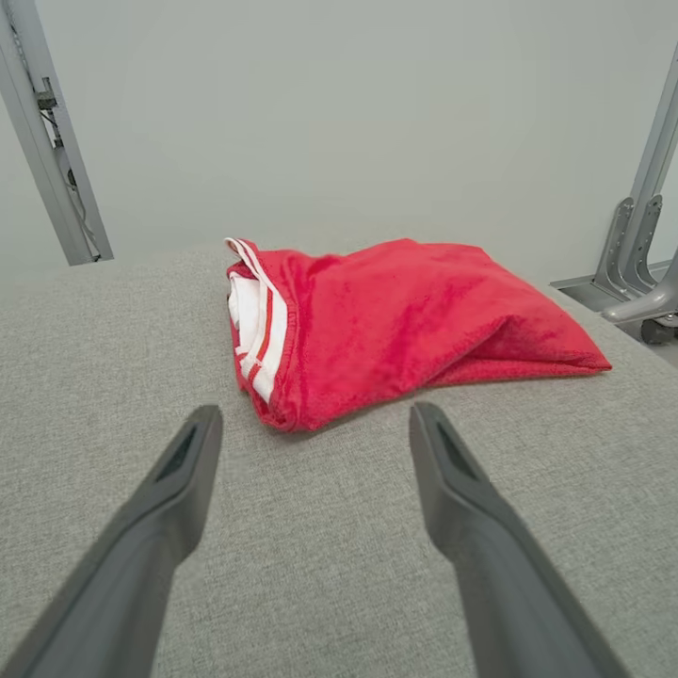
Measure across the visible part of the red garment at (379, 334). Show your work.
Actual span ~ 20.3 cm
Edge pixels: (234, 334), (586, 334)
Apparent span = 586 - 234 = 352 px
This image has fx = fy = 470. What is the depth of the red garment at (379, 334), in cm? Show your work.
Depth = focal length * actual span / apparent span = 470 * 20.3 / 352 = 27.1 cm
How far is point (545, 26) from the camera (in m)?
0.707
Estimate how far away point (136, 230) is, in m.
0.737
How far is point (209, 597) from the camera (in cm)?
17.3
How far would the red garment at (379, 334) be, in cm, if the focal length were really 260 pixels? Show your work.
Depth = focal length * actual span / apparent span = 260 * 20.3 / 352 = 15.0 cm
